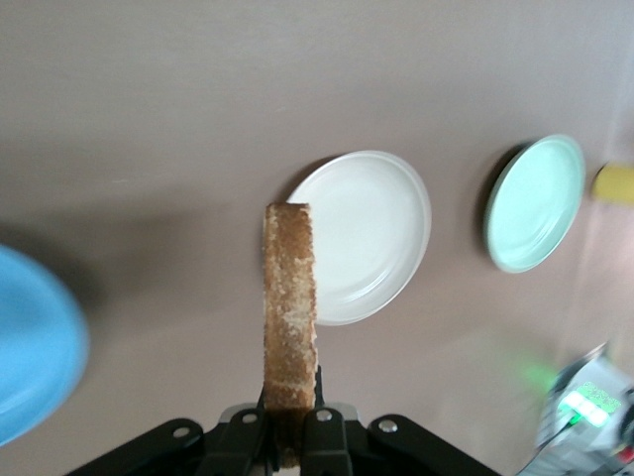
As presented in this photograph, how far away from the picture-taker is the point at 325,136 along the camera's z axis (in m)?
0.39

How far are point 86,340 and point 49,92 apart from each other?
210 millimetres

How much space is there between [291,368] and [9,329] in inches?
12.26

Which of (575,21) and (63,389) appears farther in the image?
(575,21)

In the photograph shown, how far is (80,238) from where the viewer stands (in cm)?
31.8

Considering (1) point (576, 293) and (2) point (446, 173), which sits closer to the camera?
(2) point (446, 173)

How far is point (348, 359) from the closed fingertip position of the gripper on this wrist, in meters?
0.36

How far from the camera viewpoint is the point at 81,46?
27.9cm

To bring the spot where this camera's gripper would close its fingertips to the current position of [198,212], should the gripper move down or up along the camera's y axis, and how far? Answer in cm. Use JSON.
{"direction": "up", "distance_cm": 9.0}

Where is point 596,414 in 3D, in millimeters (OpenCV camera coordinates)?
(568, 352, 781)

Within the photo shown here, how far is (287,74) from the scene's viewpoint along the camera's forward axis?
354mm

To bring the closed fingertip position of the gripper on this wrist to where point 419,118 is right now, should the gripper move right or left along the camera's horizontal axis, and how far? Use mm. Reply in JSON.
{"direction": "right", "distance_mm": 124}

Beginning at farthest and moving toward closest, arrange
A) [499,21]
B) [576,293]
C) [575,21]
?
1. [576,293]
2. [575,21]
3. [499,21]

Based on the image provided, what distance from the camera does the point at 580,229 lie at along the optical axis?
67.1 cm

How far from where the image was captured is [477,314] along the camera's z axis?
2.011 ft

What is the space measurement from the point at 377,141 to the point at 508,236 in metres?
0.28

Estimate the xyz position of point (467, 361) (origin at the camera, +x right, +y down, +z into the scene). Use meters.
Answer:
(0.247, 0.200, 0.642)

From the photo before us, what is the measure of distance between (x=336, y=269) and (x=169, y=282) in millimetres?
176

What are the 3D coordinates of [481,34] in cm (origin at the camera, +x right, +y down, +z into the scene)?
(18.7, -24.0, 43.9)

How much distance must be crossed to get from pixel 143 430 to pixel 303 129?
1.167 ft

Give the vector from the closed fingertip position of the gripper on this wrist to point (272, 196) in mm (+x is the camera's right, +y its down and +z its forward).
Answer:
(-37, -108, 223)

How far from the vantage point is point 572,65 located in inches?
20.69

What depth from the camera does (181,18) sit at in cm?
30.2

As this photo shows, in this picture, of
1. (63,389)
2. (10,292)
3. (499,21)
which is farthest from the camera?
(499,21)

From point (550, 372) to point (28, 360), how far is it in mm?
892

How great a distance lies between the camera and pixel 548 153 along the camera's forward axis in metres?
0.54

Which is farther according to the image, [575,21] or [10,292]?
[575,21]
